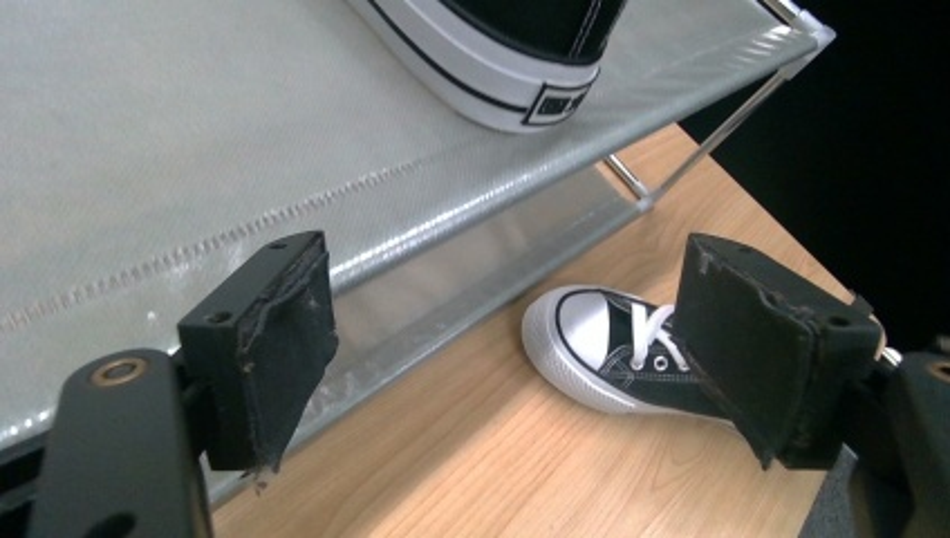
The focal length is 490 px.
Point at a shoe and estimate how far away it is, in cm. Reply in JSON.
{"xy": [601, 350], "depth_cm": 32.3}
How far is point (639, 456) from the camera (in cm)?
34.6
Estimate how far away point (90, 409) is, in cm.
6.0
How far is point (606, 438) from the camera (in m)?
0.34
